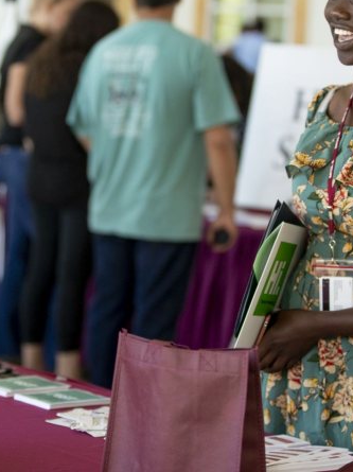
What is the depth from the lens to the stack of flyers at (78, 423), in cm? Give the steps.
Opposite edges: (45, 421), (108, 421)
Physical size across the line of sight ~ 10.8 cm
Size in the image = 108 - 45 = 63 px
Focal length ~ 1200 px
Distance from the camera = focal length * physical size / size in the image = 1200 * 10.8 / 63 = 205.7 cm
